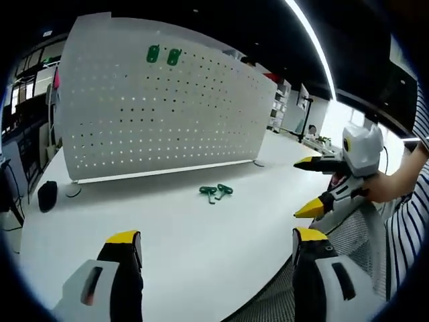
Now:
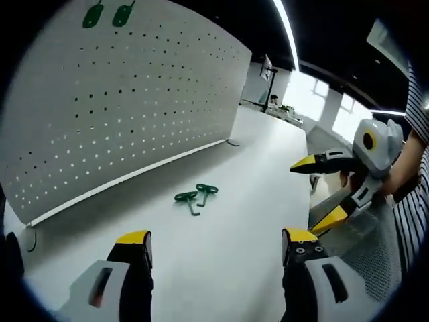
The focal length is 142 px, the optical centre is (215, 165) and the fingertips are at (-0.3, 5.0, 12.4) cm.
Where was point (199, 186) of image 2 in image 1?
[219, 186]
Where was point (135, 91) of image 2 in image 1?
[178, 112]
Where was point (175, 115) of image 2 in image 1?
[210, 133]
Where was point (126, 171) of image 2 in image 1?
[161, 167]
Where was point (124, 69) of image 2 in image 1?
[172, 95]
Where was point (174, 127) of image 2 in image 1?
[208, 142]
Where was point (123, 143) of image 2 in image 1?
[161, 146]
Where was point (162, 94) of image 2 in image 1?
[200, 116]
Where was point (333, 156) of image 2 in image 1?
[326, 159]
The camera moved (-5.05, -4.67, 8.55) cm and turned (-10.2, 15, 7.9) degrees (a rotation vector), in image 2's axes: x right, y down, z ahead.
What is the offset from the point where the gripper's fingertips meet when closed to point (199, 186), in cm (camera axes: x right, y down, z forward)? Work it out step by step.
In image 1: (219, 186)
Lens distortion: small
Corrected for the turn = (219, 186) rotated by (10.2, -15, -7.9) degrees = (183, 163)
Shift in y = 163 - 186 = -23 px
Pixels from centre = 163 - 165 = -2 px
Depth = (focal length * move down - pixels from centre * move ahead) / shift = (142 * (-4.67) - (-2) * 8.55) / (-23) = (-663.14 - (-17.1)) / (-23) = -646.04 / (-23) = 28.1 cm
Right of the camera = (x - centre x) * depth / focal length = (199 - 215) * 28.1 / 142 = -3.2 cm
Down from the camera = (y - centre y) * depth / focal length = (186 - 165) * 28.1 / 142 = 4.2 cm
From the fingertips = (right, down, depth) - fingertips = (-3.2, 4.2, 28.1) - (-0.3, 5.0, 12.4) = (-2.9, -0.8, 15.7) cm
Between the fingers? no
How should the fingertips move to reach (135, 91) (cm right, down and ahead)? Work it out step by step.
In image 1: (178, 112)
Lens distortion: too large to triangulate
Depth: about 19.1 cm
Right of the camera: about -13.7 cm
Down from the camera: about -12.6 cm
From the fingertips = (right, down, depth) - fingertips = (-13.7, -12.6, 19.1) - (-0.3, 5.0, 12.4) = (-13.4, -17.6, 6.7) cm
Between the fingers? no
